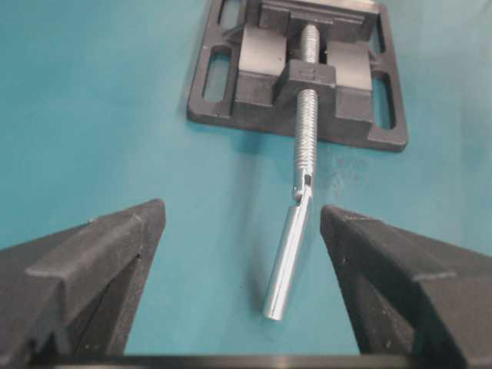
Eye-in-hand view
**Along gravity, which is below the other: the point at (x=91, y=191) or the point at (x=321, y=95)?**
The point at (x=91, y=191)

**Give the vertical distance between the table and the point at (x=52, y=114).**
0 mm

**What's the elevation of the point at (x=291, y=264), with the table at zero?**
29 mm

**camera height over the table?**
268 mm

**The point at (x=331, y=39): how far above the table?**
29 mm

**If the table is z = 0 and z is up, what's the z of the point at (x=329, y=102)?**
39 mm

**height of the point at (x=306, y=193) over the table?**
49 mm

